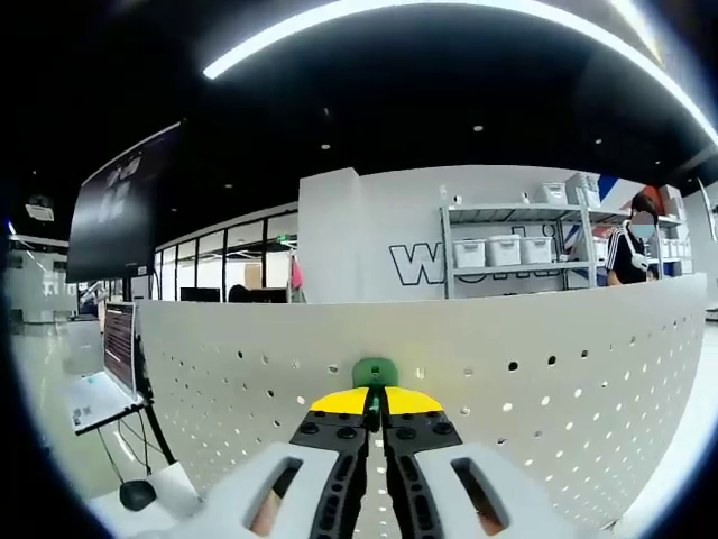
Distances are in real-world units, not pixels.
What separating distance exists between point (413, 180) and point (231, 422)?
9.299ft

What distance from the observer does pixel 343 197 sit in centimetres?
267.5

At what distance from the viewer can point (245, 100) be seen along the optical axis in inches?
59.72

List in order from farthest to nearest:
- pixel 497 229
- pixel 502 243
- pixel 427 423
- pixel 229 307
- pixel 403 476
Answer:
pixel 497 229 → pixel 502 243 → pixel 229 307 → pixel 427 423 → pixel 403 476

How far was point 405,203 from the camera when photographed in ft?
8.599

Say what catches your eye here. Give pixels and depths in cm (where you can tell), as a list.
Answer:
- pegboard (540,370): 10.1 cm
- monitor (112,209)
- green hook (374,372): 12.0 cm

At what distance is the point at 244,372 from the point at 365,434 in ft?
0.408

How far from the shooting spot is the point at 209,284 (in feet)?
12.893

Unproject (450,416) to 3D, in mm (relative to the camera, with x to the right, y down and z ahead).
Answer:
(44, 78, 112)

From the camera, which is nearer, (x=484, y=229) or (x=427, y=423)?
(x=427, y=423)

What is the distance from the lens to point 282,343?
13.9cm

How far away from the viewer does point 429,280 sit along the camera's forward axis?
251.4 cm

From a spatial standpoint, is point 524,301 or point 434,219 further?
point 434,219

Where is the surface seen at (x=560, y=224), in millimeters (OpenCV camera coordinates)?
(2197, -618, 2098)

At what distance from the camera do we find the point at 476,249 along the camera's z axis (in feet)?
6.087

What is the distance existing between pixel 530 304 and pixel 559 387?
58 millimetres

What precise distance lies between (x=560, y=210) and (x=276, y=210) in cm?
394.1

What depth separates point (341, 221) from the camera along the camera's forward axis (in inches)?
104.16
